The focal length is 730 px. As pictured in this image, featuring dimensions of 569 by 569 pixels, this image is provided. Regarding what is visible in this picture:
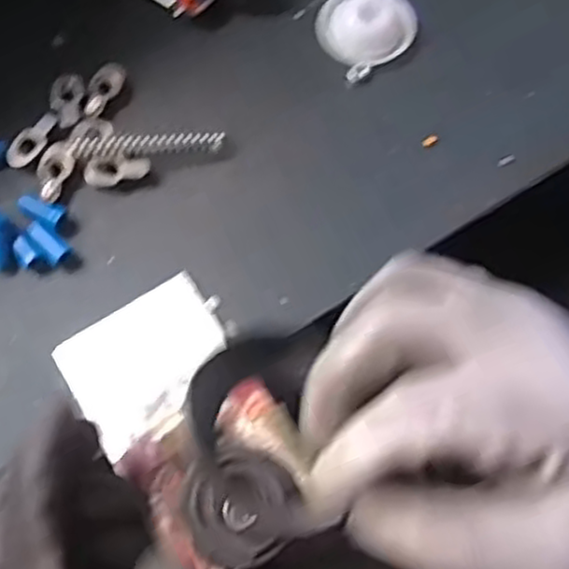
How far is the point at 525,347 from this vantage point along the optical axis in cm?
23.3

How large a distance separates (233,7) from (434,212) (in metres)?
0.164

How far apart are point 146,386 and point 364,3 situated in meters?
0.238

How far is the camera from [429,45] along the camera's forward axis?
418mm

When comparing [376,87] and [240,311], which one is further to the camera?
[376,87]

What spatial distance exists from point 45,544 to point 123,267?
157 mm

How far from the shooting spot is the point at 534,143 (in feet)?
1.333

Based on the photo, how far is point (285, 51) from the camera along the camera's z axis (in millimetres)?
412

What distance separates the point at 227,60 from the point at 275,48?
0.028 metres

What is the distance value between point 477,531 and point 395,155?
0.700 feet

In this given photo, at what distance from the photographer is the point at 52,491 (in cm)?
25.7

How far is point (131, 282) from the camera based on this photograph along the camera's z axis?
36.8 centimetres

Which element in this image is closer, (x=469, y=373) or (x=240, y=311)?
(x=469, y=373)

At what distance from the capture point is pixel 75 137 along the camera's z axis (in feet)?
1.242

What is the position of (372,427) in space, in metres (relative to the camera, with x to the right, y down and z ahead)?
(0.023, 0.040, 0.230)

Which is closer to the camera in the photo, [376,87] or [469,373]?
[469,373]

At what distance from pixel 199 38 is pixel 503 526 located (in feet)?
0.967

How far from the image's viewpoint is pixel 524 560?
23.3cm

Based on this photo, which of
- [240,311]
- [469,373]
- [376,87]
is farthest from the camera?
[376,87]

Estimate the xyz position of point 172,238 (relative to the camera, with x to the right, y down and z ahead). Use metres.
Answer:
(-0.059, -0.024, 0.373)

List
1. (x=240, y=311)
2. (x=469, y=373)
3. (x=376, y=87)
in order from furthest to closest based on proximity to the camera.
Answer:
(x=376, y=87) → (x=240, y=311) → (x=469, y=373)

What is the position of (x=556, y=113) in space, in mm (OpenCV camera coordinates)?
(139, -93, 415)

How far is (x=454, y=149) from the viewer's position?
401 millimetres
